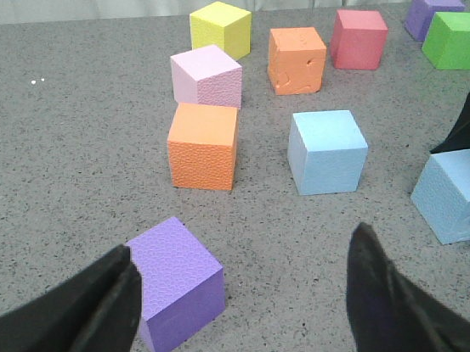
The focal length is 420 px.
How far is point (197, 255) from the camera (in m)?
0.286
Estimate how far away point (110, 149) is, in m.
0.449
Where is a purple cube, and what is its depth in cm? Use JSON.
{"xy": [183, 276], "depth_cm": 27.4}
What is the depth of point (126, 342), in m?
0.102
